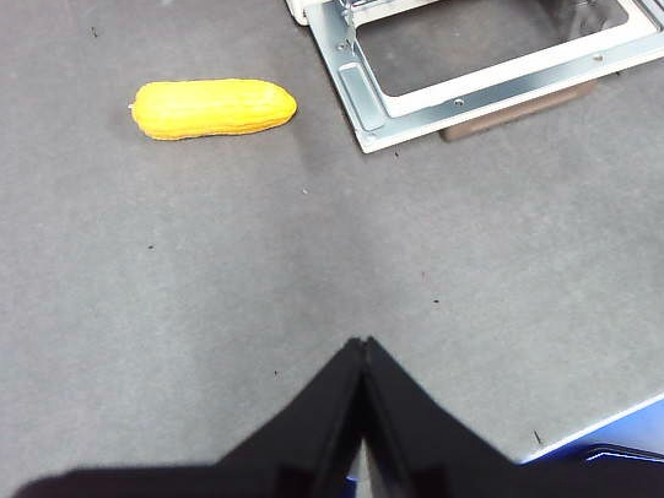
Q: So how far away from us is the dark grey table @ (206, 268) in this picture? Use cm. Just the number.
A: 45.1
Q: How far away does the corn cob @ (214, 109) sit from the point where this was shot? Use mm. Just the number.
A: 468
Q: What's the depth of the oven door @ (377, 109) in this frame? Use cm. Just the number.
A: 43.7
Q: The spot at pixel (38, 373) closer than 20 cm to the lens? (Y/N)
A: N.
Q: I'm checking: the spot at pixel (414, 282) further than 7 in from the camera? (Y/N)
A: Y.
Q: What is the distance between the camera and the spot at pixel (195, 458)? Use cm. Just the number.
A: 39.7
